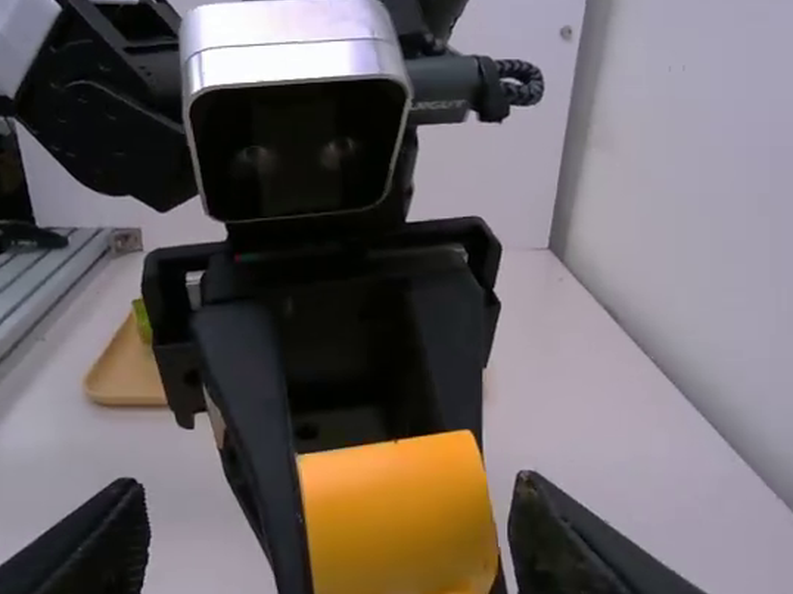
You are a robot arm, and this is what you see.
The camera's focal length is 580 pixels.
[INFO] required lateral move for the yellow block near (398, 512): right
